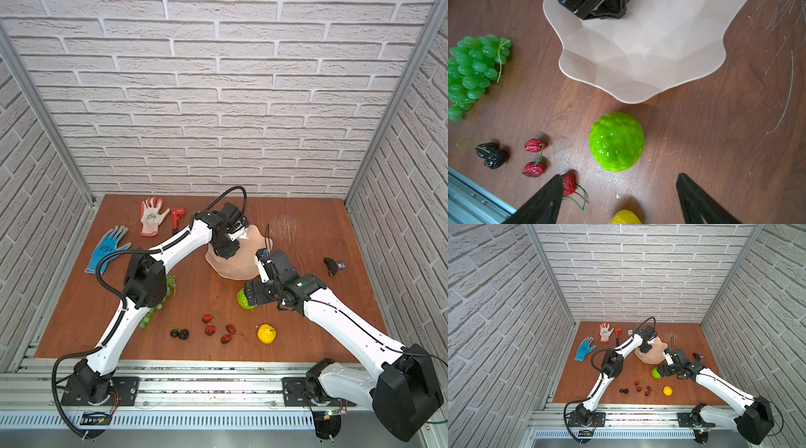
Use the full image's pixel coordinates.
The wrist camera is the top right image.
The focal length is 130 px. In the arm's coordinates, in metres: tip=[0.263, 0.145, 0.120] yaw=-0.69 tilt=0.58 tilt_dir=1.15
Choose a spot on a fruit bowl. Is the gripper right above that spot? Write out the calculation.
Fruit bowl: pixel (641, 58)
Where the gripper would land: (626, 159)
Offset right in the image ≈ 0.021 m
Offset up in the image ≈ 0.140 m
Image right, in the arm's axes = (cos(yaw), sin(yaw)) = (cos(-0.69), sin(-0.69)) = (0.771, -0.637)
Image up, in the arm's axes = (-sin(yaw), cos(yaw)) = (0.637, 0.771)
Move = offset right × image right + offset up × image up = 0.021 × (0.771, -0.637) + 0.140 × (0.637, 0.771) = (0.105, 0.095) m
Target = tip + move = (0.263, 0.145) + (0.105, 0.095) = (0.368, 0.240) m
Distance to move = √(0.105² + 0.095²) = 0.142 m
Lined up (within 0.02 m)? 0.142 ≥ 0.02, so no
